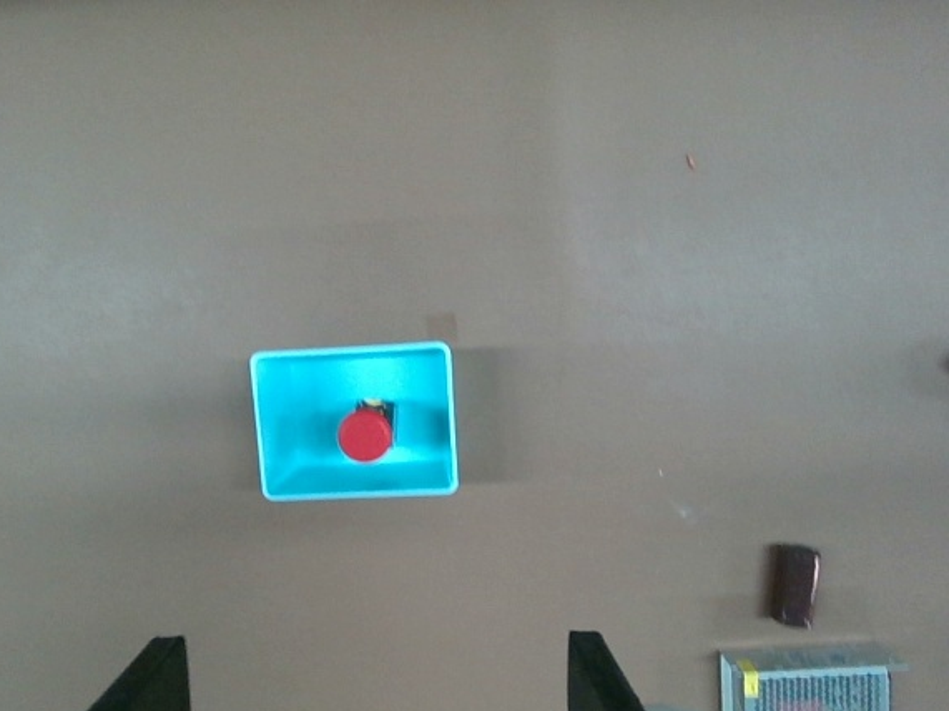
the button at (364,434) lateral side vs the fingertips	Left.
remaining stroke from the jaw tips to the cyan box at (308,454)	37.6cm.
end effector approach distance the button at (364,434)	29.3cm.
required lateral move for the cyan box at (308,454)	Left.
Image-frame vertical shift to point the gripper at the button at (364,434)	Up.
